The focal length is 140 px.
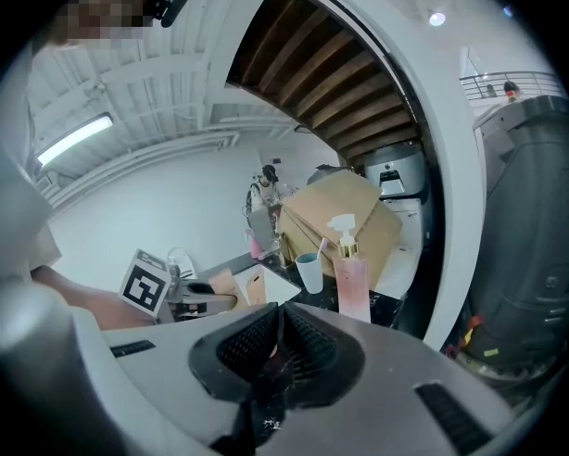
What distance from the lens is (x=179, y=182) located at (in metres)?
2.014

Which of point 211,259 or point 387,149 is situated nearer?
point 387,149

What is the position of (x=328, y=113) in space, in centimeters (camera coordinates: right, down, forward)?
(58.6, -152.7, 152.0)

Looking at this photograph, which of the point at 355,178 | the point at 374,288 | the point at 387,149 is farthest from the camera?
the point at 387,149

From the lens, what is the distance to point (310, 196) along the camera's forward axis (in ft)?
1.671

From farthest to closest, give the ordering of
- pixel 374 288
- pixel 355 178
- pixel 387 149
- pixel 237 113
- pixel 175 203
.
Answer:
pixel 175 203
pixel 237 113
pixel 387 149
pixel 355 178
pixel 374 288

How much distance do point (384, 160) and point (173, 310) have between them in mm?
1495

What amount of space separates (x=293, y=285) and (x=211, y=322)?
506 millimetres

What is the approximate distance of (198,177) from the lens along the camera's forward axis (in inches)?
86.28

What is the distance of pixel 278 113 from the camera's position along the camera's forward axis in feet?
7.508

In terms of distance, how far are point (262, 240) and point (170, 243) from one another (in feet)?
5.888

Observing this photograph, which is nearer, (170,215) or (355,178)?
(355,178)

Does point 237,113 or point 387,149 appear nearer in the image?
point 387,149

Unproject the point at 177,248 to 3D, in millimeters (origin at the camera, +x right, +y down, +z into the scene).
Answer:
(-1802, 344, 1996)

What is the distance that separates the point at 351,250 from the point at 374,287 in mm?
354

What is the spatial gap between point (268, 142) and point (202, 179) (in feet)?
5.572

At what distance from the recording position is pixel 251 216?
1395 mm

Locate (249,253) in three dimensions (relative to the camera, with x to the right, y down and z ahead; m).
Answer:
(-0.270, 0.198, 1.055)

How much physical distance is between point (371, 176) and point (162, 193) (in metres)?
2.939

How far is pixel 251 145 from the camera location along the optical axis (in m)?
2.713

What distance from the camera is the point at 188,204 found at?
6.938ft

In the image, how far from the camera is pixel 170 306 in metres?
0.163

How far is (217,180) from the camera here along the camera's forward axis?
7.789 feet
